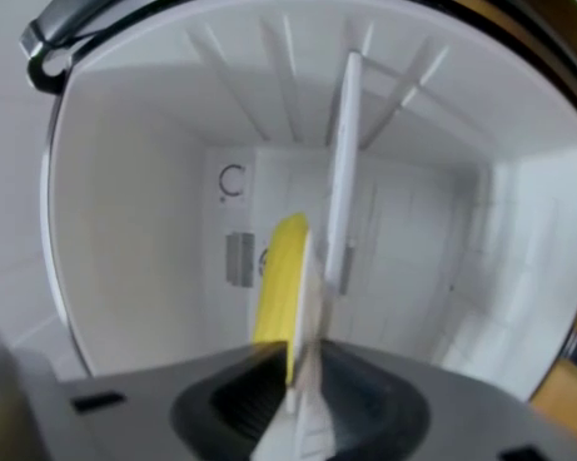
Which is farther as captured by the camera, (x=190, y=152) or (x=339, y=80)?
(x=190, y=152)

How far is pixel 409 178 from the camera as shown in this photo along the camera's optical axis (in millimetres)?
226

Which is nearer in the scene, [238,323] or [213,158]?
[213,158]

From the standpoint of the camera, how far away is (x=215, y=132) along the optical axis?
0.203 m

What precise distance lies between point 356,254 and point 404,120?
0.173 m

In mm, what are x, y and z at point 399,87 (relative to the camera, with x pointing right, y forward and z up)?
(68, 94, 93)

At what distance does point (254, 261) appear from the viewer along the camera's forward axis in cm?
27.2

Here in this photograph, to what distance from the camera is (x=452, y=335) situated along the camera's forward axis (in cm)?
17.9

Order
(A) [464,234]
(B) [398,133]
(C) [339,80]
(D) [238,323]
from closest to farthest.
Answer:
(C) [339,80] < (B) [398,133] < (A) [464,234] < (D) [238,323]

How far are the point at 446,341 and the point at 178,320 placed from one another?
372 millimetres

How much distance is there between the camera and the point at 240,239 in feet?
0.893

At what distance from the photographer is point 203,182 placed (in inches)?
10.36

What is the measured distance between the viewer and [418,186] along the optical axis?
8.84 inches

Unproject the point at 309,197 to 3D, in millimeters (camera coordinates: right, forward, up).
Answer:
(29, 253, 45)

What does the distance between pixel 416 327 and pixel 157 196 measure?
406 mm

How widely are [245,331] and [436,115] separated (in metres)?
0.364

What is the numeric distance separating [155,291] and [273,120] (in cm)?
21.7

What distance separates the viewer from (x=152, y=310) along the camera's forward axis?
6.74 inches

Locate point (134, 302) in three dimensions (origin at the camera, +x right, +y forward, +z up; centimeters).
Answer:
(-15.3, 14.9, -6.7)

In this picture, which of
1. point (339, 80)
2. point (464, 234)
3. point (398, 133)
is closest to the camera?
point (339, 80)

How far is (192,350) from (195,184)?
9.56 inches

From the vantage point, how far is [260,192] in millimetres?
261

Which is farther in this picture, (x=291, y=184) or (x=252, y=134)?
(x=291, y=184)
